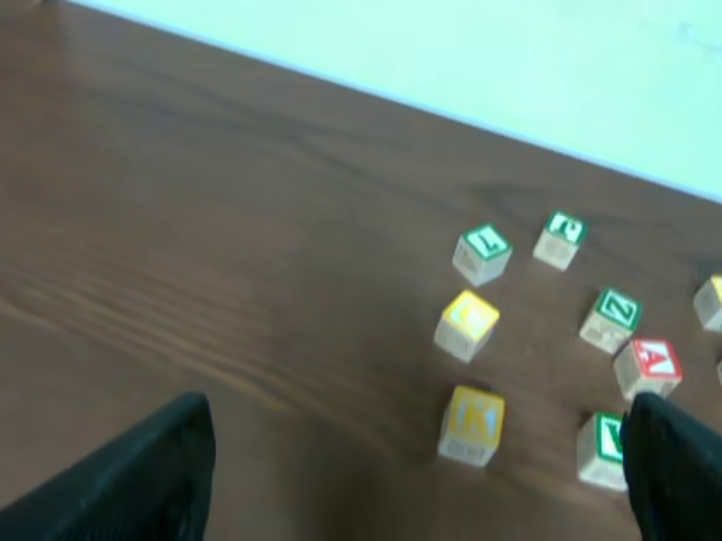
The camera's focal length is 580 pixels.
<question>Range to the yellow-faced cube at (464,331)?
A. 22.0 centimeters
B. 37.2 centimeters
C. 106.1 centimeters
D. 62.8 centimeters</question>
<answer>B</answer>
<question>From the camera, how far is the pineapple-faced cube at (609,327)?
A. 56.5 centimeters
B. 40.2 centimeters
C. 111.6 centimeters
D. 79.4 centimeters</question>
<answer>B</answer>
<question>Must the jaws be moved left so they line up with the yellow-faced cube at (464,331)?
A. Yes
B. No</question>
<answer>B</answer>
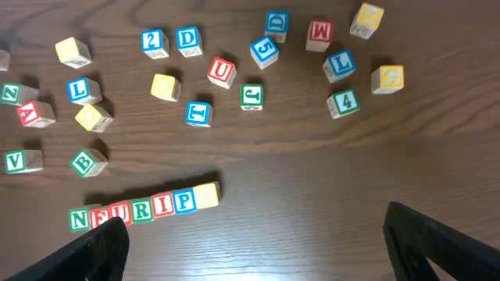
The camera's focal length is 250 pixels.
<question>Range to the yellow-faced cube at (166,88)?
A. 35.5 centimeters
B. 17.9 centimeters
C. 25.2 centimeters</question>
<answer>A</answer>
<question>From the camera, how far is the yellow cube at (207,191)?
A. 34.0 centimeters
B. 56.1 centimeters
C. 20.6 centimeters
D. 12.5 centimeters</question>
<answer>A</answer>
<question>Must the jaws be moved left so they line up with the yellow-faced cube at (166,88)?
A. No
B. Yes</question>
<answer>B</answer>
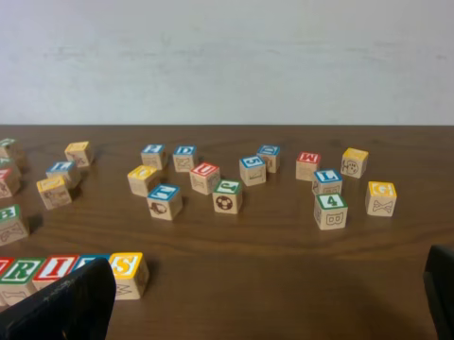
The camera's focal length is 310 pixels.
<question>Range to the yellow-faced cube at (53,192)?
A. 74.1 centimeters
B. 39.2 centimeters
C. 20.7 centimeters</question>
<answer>B</answer>
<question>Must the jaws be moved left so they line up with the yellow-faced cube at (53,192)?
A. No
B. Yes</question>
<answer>B</answer>
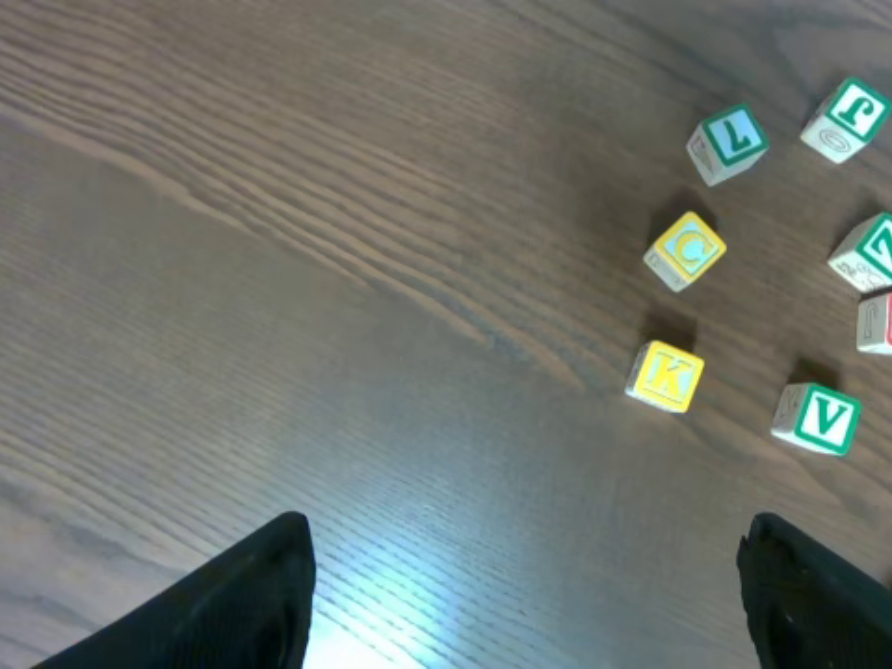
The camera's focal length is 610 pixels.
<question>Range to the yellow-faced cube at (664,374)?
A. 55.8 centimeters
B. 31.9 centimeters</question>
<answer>B</answer>
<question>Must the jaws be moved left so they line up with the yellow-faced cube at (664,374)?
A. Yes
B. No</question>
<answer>B</answer>
